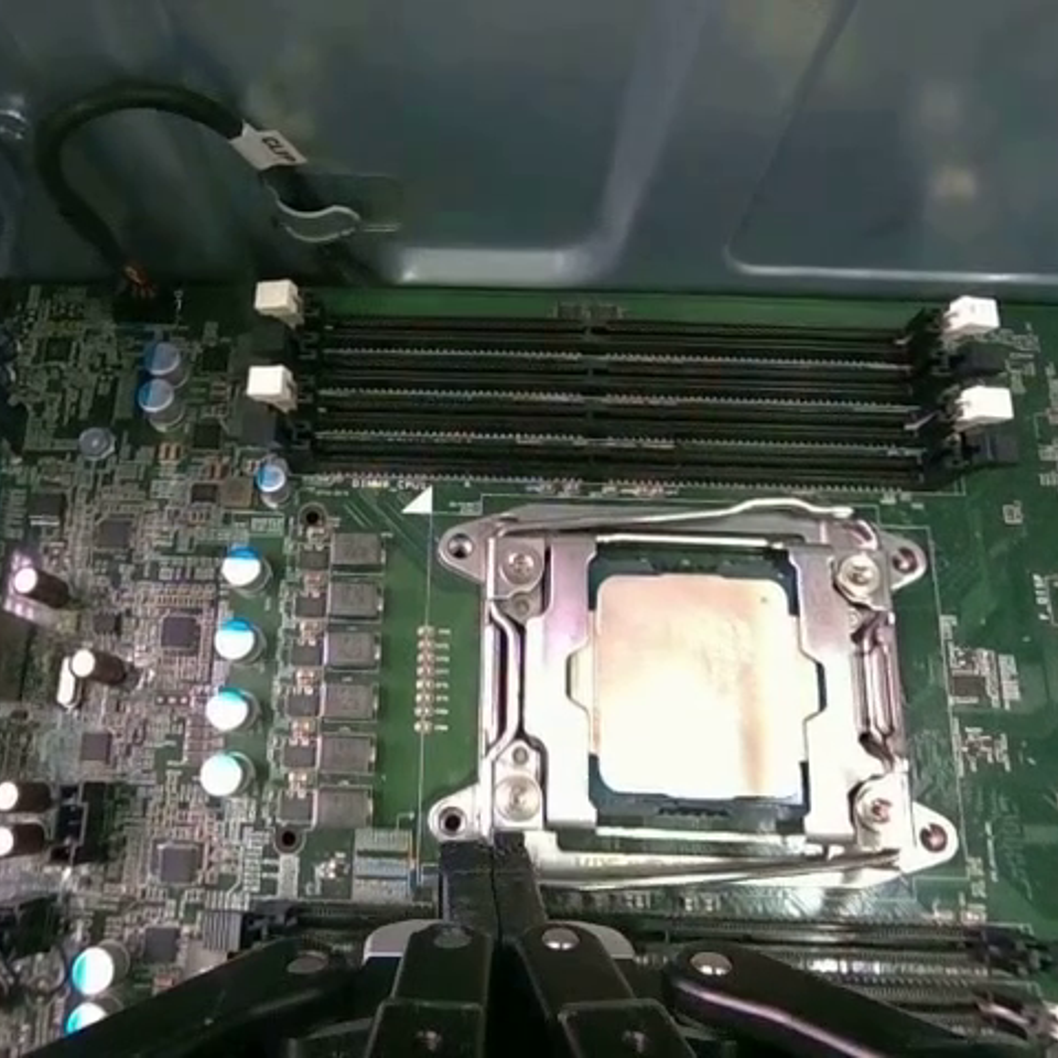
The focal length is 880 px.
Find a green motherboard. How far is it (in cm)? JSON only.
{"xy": [1023, 618], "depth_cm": 18.1}
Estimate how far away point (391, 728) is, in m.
0.18
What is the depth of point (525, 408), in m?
0.19
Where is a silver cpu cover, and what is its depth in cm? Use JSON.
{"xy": [682, 682], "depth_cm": 17.1}
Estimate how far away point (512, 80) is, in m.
0.15
